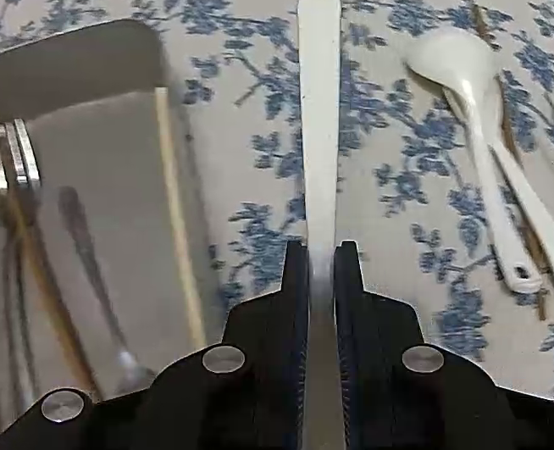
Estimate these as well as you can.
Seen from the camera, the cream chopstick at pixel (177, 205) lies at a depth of 25cm.
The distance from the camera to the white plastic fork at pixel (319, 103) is 15cm.
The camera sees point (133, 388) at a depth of 21cm.
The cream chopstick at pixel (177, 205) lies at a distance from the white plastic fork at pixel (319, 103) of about 13cm.
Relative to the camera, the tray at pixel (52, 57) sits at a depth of 25cm.
